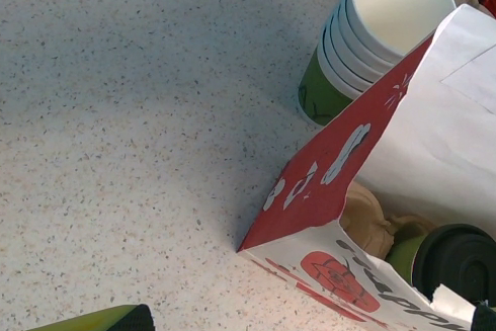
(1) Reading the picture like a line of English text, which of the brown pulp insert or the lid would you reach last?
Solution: the lid
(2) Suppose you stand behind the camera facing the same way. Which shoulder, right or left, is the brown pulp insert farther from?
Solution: left
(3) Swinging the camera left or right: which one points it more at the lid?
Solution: right
